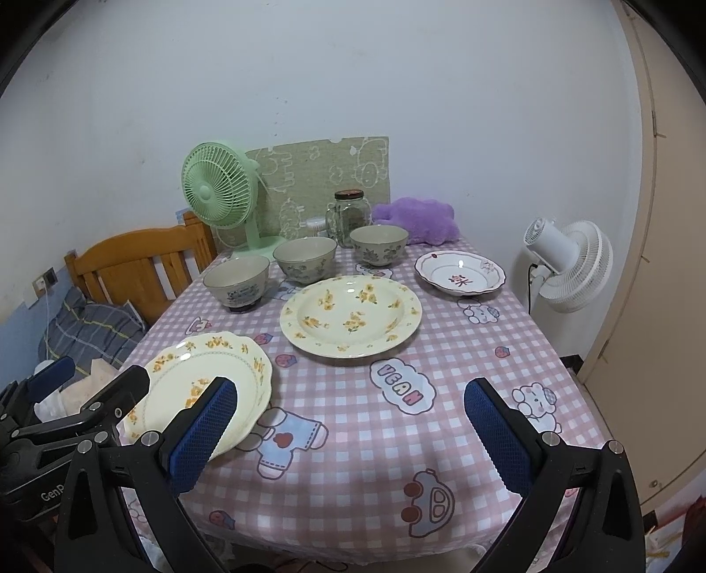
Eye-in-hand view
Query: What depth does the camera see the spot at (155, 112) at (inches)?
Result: 21.0 in
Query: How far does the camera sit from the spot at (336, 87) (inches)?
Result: 21.6 in
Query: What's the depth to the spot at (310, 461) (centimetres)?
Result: 23.4 cm
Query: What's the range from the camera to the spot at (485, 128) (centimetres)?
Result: 58.1 cm
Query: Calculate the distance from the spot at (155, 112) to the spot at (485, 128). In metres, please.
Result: 1.010 m
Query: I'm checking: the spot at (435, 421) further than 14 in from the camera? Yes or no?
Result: no
